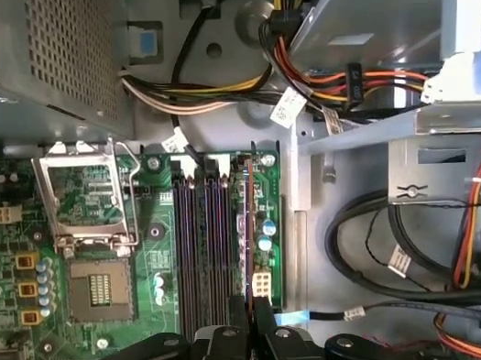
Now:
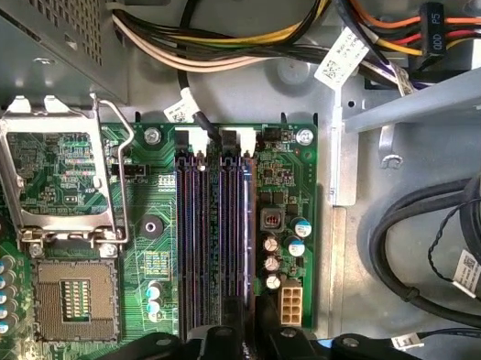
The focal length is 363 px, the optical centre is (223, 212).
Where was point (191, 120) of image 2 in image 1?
[183, 150]
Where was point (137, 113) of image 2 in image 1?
[141, 145]
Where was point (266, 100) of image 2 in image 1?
[239, 132]
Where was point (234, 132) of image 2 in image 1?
[213, 160]
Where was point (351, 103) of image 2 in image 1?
[303, 133]
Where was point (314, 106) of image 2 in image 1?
[276, 135]
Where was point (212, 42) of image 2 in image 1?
[196, 92]
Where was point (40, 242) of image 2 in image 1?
[72, 246]
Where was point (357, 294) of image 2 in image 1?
[317, 278]
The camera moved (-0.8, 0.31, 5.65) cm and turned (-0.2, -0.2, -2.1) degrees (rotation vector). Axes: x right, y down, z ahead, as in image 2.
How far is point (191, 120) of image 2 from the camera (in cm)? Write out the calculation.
Match in image 1: (183, 150)
Lens distortion: small
Without the rotation = (183, 150) rotated by (0.2, 0.2, 2.1) degrees = (187, 147)
Disparity in y = 147 - 120 = 27 px
Pixels from centre = 147 - 212 = -65 px
Depth = (focal length * move down - pixels from centre * move ahead) / disparity = (363 * 0.31 - (-65) * 5.65) / 27 = (112.53 - (-367.25)) / 27 = 479.78 / 27 = 17.8 cm
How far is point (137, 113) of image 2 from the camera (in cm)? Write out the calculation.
Match in image 1: (141, 145)
Lens distortion: small
Without the rotation = (141, 145) rotated by (0.2, 0.2, 2.1) degrees = (145, 141)
Disparity in y = 141 - 113 = 28 px
Pixels from centre = 141 - 212 = -71 px
Depth = (focal length * move down - pixels from centre * move ahead) / disparity = (363 * 0.31 - (-71) * 5.65) / 28 = (112.53 - (-401.15)) / 28 = 513.68 / 28 = 18.3 cm
